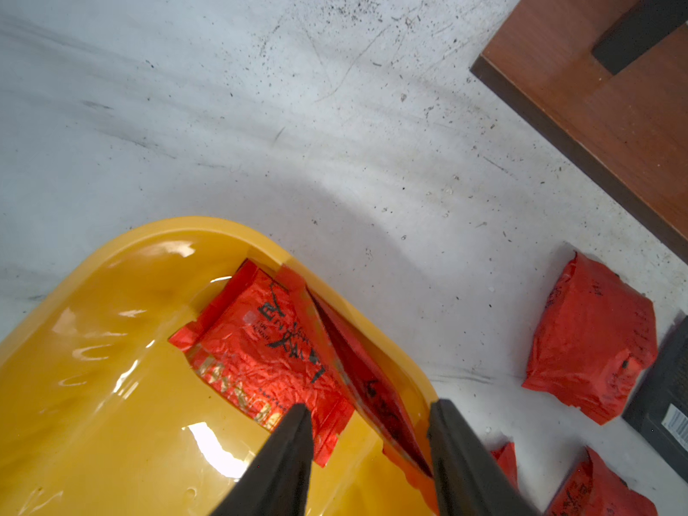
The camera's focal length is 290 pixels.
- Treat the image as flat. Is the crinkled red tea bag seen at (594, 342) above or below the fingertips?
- above
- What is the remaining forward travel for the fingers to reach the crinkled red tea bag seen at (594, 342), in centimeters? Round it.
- 7 cm
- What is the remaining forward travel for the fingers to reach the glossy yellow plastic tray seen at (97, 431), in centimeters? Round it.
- 3 cm
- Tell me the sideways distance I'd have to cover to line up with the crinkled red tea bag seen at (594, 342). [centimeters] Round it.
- right by 13 cm
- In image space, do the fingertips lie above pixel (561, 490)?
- yes
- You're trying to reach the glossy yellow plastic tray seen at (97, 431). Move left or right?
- left
